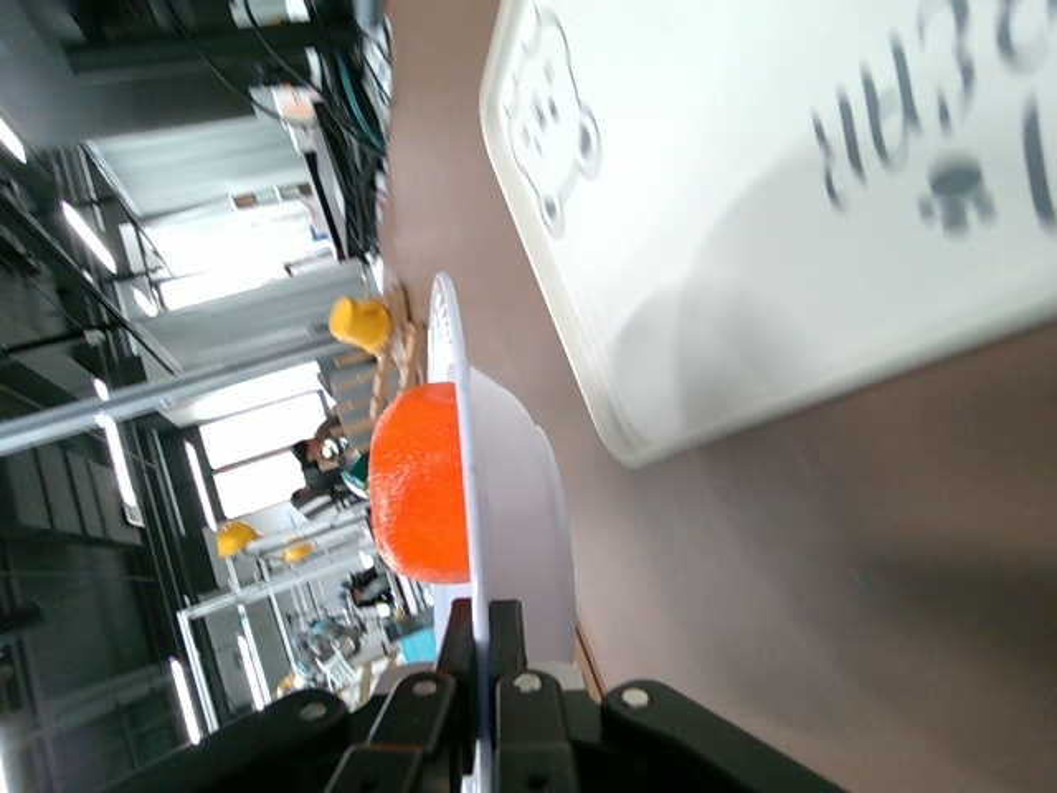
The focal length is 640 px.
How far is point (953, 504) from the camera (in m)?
0.204
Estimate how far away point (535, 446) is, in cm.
18.5
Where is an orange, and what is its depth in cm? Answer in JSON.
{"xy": [417, 466], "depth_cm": 19.5}
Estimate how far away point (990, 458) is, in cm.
18.8
